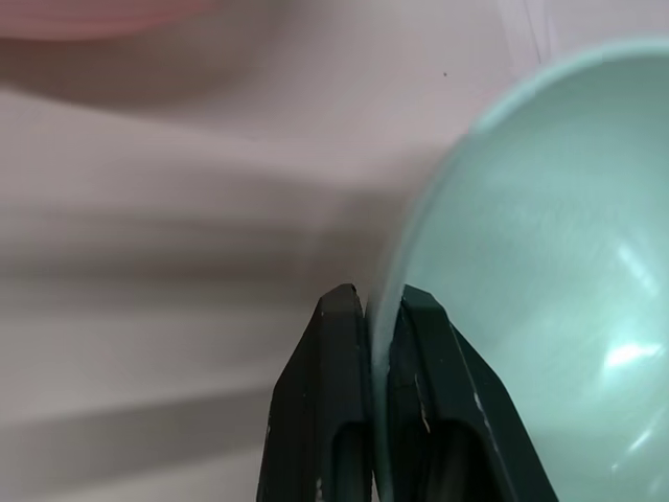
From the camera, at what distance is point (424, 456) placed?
6.1 cm

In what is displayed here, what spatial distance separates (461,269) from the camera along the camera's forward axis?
0.371 ft

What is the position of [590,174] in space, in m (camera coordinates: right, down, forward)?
(0.074, -0.021, 0.116)

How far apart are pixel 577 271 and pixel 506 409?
8.3cm

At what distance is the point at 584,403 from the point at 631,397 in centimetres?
1.6

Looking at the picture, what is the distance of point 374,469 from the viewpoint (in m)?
0.07

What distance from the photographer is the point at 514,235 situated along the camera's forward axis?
0.385 feet

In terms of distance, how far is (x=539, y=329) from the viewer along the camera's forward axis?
128 millimetres

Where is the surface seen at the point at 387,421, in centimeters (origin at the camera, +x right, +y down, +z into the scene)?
(1.0, 2.9, 6.9)

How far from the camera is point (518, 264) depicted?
120mm

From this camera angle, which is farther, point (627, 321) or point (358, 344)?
point (627, 321)

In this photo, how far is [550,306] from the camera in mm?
127

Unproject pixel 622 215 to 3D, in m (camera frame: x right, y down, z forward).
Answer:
(0.090, -0.010, 0.125)

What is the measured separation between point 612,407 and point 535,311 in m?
0.04

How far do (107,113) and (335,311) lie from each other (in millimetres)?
81

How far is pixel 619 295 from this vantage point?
0.13 m

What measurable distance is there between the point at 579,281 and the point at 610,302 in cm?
1.5

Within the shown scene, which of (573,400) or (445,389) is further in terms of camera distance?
(573,400)

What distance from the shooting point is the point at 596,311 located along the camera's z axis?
0.429 ft

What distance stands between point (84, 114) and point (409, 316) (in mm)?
93

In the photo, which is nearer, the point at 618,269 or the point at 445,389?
the point at 445,389
